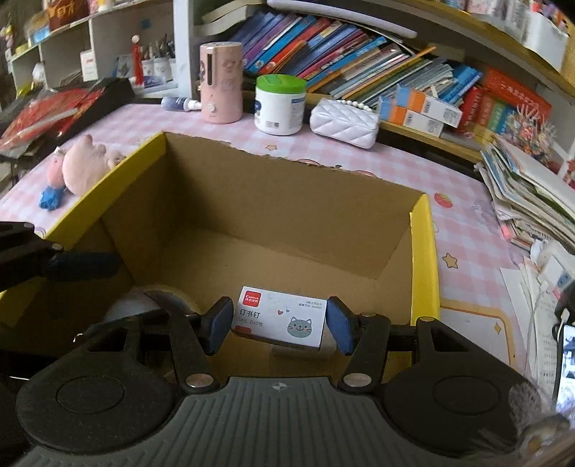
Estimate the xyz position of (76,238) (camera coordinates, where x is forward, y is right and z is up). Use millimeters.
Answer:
(155, -145, 0)

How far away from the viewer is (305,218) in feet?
0.791

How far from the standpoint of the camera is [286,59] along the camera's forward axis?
50.4cm

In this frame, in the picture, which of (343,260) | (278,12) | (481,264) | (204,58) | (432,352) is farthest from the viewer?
(278,12)

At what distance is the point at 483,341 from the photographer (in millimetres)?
219

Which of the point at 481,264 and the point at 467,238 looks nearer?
the point at 481,264

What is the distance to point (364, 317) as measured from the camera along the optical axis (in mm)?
97

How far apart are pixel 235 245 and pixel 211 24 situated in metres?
0.519

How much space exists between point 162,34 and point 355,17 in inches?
27.28

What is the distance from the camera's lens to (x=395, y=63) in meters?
0.440

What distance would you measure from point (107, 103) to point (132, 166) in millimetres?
556

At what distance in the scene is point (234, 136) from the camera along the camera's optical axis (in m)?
0.460

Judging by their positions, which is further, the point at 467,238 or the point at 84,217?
the point at 467,238

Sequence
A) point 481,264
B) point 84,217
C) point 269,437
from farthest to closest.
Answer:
point 481,264, point 84,217, point 269,437

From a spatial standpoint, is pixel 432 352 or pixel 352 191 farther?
pixel 352 191

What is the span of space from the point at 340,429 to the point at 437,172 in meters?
0.533

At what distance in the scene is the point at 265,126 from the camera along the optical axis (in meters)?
0.459

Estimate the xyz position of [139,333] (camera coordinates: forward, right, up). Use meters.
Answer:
(0.074, -0.044, -0.030)

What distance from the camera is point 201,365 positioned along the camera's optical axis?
0.205ft

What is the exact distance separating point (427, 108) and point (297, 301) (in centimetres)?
51.3

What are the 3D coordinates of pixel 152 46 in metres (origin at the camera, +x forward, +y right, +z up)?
(0.654, -0.414, 0.640)

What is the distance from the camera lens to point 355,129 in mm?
432

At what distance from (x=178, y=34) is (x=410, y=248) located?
24.01 inches
